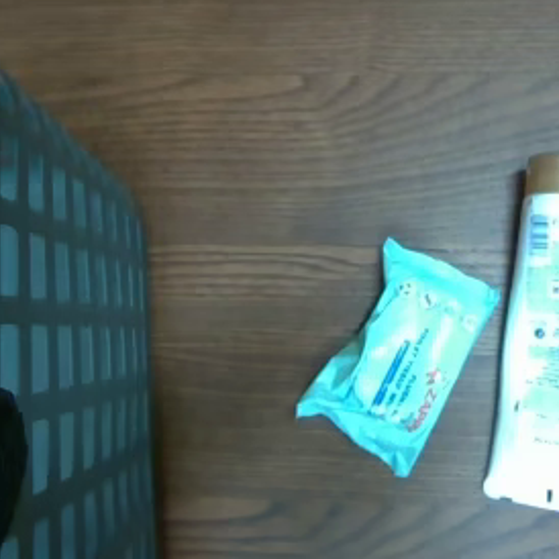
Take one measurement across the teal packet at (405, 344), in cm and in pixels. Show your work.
True size ≈ 12.2 cm
Edges: (353, 440), (448, 266)
Size in pixels = √((448 - 353)² + (440 - 266)²) = 198 px
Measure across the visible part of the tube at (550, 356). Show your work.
True size ≈ 21.1 cm
Edges: (550, 156), (550, 509)
Size in pixels = 509 - 156 = 353 px
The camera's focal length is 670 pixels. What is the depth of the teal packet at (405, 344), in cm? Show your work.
Distance from the camera = focal length · true size / size in pixels = 670 · 12.2 / 198 = 41.3 cm
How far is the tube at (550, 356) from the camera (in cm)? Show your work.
Distance from the camera = focal length · true size / size in pixels = 670 · 21.1 / 353 = 40.0 cm
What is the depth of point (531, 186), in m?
0.425
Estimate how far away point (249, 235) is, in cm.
45.5
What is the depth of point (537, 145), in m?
0.455
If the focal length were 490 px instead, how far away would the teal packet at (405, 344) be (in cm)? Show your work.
Distance from the camera = focal length · true size / size in pixels = 490 · 12.2 / 198 = 30.2 cm
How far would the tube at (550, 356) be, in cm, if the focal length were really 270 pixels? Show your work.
Distance from the camera = focal length · true size / size in pixels = 270 · 21.1 / 353 = 16.1 cm
